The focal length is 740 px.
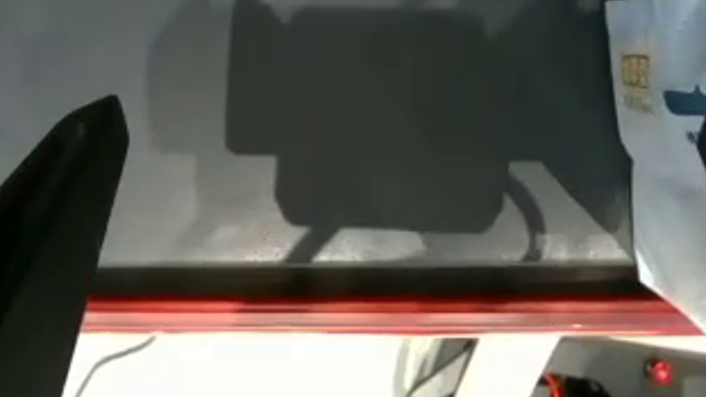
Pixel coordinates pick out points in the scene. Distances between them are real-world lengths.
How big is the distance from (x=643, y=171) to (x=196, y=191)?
0.373 feet

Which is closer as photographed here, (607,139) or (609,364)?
(607,139)

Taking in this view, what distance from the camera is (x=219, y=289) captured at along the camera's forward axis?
0.204 metres

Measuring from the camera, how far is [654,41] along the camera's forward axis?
0.160 meters

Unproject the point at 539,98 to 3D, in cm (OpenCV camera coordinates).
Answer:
(4.8, -2.6, 18.9)

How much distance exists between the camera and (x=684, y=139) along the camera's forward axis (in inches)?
6.06

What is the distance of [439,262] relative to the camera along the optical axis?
7.85 inches

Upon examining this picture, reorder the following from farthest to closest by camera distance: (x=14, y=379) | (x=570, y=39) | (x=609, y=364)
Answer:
1. (x=609, y=364)
2. (x=570, y=39)
3. (x=14, y=379)

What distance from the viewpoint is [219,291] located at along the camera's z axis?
20.4 cm

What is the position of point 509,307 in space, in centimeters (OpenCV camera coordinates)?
(4.1, 2.9, 19.8)

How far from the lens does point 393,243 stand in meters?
0.198

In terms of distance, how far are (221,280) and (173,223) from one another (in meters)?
0.020

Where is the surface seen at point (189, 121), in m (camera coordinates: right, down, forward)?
(-0.043, -0.020, 0.195)

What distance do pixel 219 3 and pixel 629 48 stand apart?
4.06 inches

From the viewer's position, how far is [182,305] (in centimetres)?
20.4

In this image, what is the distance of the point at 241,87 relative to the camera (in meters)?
0.193

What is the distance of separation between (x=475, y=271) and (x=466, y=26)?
6.5 centimetres

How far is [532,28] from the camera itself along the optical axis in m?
0.186

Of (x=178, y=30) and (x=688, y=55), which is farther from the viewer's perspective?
(x=178, y=30)

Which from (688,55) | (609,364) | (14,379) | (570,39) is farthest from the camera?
(609,364)

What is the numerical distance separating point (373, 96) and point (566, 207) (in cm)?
5.9

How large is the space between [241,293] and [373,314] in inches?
1.43
